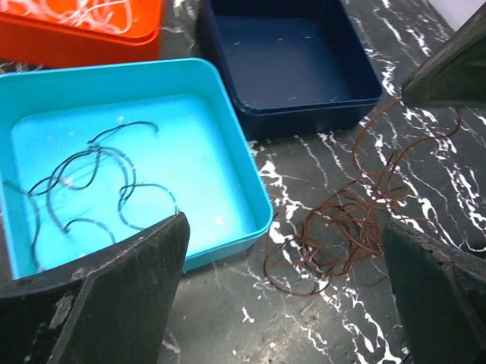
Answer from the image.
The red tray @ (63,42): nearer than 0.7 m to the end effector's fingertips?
Yes
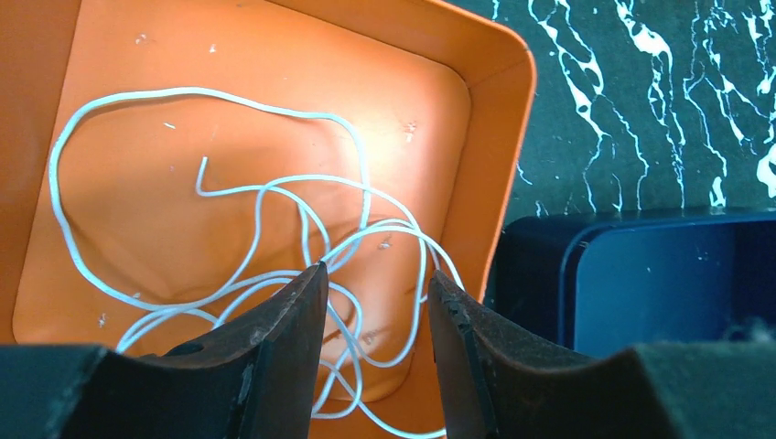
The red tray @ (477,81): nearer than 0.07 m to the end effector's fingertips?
No
